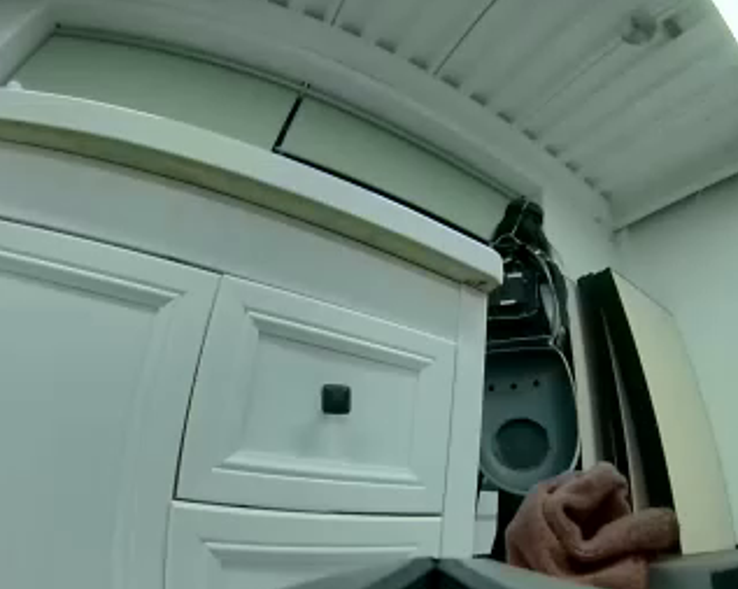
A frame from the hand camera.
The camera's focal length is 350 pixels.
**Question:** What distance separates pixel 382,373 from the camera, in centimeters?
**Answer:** Its depth is about 39.7 cm.

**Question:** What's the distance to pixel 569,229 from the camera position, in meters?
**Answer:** 2.305 m, roughly.

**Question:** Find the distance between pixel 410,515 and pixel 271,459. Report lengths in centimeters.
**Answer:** About 16.9 cm apart.

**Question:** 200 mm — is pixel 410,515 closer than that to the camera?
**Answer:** No.

